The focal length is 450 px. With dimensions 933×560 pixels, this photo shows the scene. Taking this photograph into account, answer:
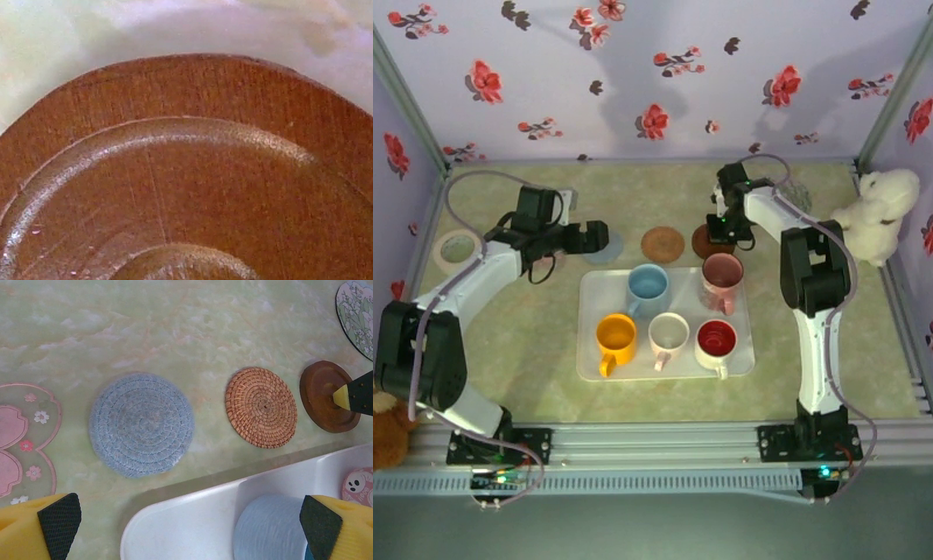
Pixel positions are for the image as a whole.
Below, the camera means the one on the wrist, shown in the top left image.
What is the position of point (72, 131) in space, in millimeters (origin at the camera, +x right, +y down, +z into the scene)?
(-21, -1, 85)

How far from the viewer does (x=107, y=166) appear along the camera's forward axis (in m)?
0.085

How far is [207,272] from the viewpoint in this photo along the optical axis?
0.085 meters

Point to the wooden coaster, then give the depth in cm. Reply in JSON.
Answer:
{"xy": [187, 209], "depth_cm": 8.3}

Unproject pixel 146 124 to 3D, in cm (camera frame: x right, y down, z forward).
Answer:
(-0.7, -0.3, 8.2)

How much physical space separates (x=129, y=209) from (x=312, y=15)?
0.049 metres

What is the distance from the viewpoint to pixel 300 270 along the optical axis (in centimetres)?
8.0

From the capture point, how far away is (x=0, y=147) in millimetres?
89

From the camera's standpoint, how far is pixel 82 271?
9.0 centimetres

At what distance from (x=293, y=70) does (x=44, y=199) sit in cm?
5.3

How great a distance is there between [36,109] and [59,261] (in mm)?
31

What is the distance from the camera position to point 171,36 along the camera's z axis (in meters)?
0.088

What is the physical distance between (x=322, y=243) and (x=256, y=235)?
0.039 feet

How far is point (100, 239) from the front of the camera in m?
0.088

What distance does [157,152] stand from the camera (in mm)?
83
